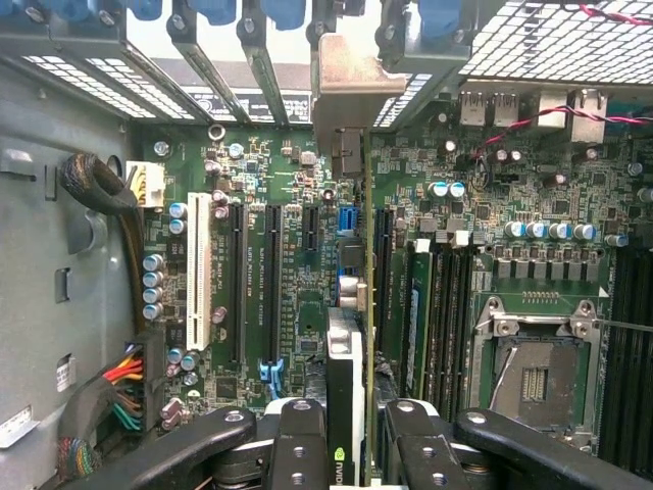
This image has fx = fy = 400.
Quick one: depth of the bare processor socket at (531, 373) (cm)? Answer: Its depth is about 23.7 cm.
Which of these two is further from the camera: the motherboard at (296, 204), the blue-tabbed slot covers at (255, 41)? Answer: My answer is the motherboard.
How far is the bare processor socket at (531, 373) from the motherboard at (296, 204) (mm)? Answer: ~171 mm
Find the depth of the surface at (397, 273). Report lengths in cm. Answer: Estimated at 23.2 cm.
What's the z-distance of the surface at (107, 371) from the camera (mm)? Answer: About 190 mm.
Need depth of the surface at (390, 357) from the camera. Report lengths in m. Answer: That's 0.235 m.
